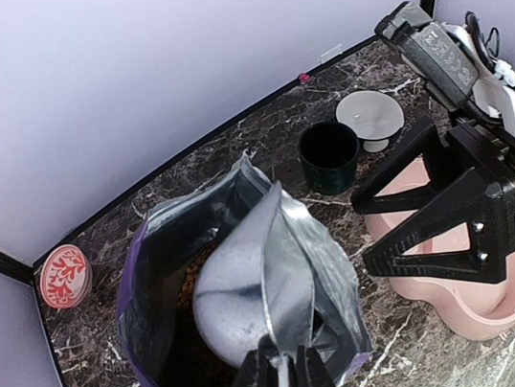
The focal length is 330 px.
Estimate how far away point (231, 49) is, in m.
0.545
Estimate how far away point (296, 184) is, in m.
0.539
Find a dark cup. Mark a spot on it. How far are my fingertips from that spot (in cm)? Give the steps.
Where the fingertips would meet: at (283, 361), depth ≈ 9.2 cm
Dark cup: at (328, 147), depth ≈ 51.7 cm
Forward = object depth − fingertip depth = 51.7 − 9.2 = 42.5 cm
Right of the fingertips ≈ 8.2 cm
Down from the fingertips ≈ -11.8 cm
Straight-line distance = √(forward² + right² + down²) = √(42.5² + 8.2² + (-11.8)²) = 44.9 cm
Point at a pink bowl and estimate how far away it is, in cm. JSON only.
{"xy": [462, 314], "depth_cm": 35.0}
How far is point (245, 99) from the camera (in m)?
0.648
